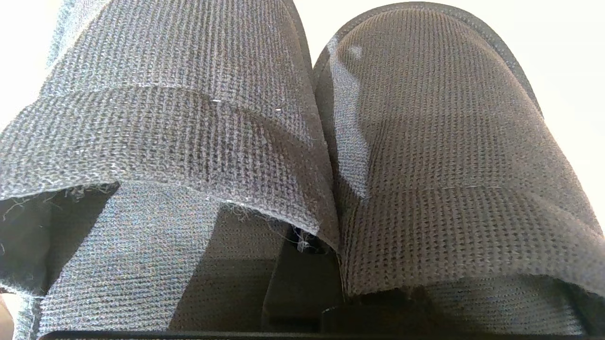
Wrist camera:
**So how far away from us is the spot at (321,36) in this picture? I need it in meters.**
0.370m

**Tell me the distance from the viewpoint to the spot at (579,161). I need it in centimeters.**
41.9cm

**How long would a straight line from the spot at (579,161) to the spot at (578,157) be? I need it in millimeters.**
8mm

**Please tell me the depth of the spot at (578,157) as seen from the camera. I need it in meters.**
0.417m

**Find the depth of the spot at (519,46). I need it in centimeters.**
37.1cm

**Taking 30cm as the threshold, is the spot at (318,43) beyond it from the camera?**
yes

